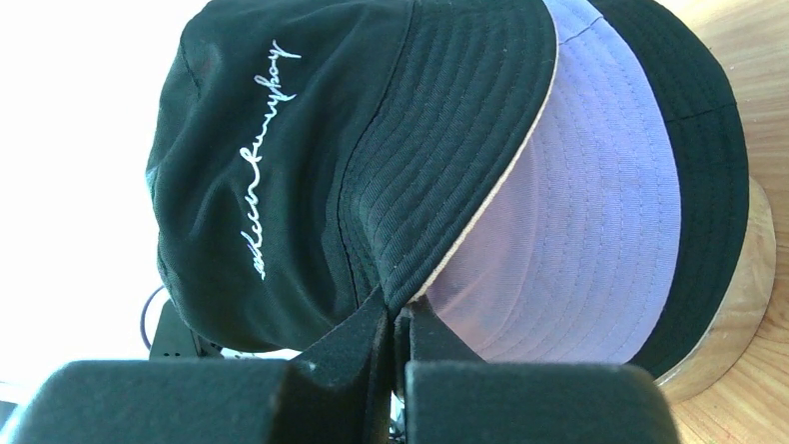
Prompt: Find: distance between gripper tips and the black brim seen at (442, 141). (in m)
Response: 0.052 meters

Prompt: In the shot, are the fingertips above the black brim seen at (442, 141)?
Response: no

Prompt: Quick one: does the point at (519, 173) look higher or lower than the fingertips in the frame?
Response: higher

